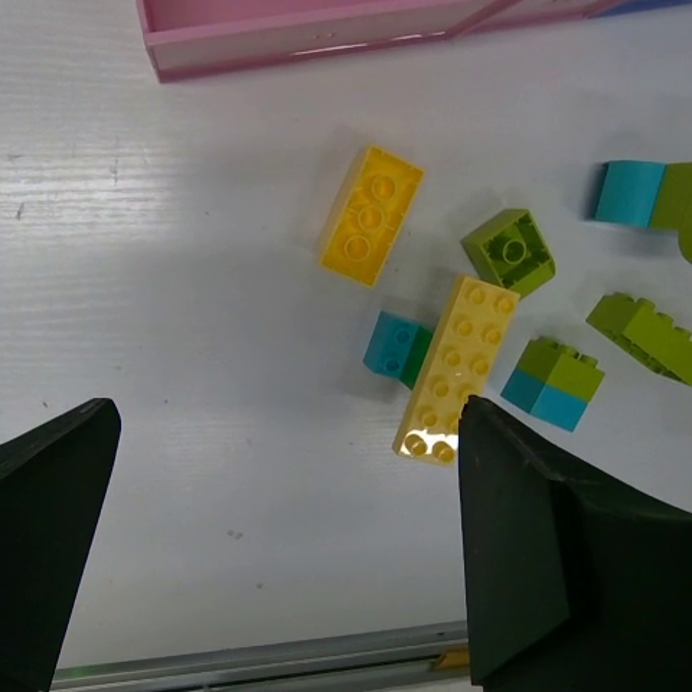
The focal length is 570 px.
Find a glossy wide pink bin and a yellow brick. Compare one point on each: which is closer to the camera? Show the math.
Glossy wide pink bin: at (193, 36), depth ≈ 20.0 cm
Yellow brick: at (374, 202), depth ≈ 27.6 cm
Comparison: 20.0 < 27.6
Answer: glossy wide pink bin
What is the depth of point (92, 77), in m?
0.263
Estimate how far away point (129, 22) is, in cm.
26.0
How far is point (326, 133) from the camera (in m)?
0.286
